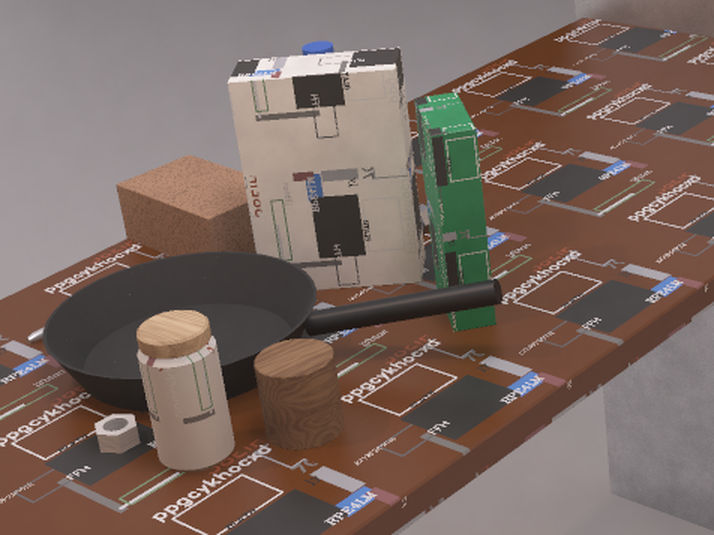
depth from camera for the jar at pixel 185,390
1.30 metres.
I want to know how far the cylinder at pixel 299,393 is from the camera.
1.33 metres.
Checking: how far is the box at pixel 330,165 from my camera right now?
1.55 metres.
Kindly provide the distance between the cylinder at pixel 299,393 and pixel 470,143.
0.26 metres.
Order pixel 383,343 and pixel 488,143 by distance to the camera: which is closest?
Pixel 383,343.
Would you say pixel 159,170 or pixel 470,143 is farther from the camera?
Pixel 159,170.
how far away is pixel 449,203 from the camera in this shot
1.44 metres.
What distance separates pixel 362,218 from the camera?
1.57 metres.
